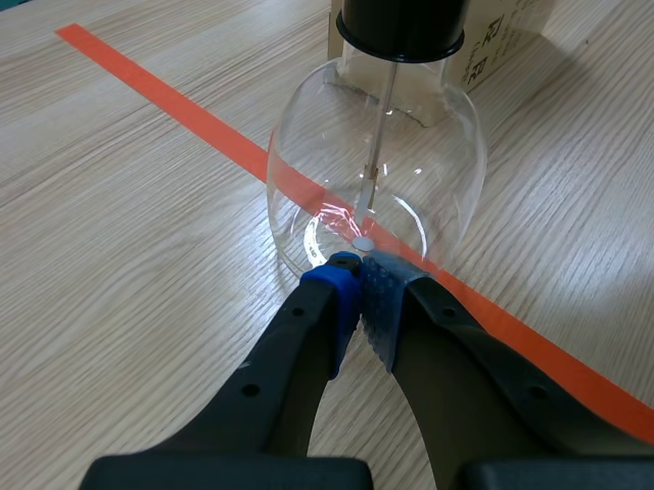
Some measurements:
The z-distance from the camera to pixel (491, 284) is 0.208 m.
Weighing pixel (629, 272) against pixel (236, 97) for camera distance, the nearer is pixel (629, 272).
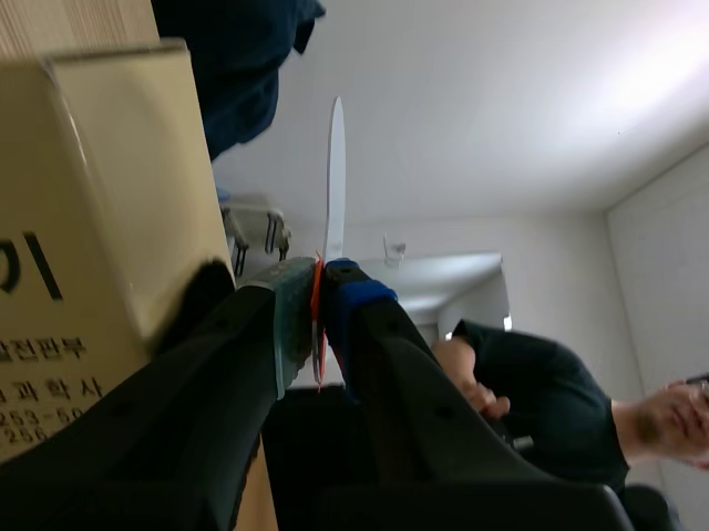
The z-distance from the camera to pixel (143, 269) is 0.129 m.
Weighing pixel (588, 51) against pixel (125, 77) for camera distance, the nearer is pixel (125, 77).
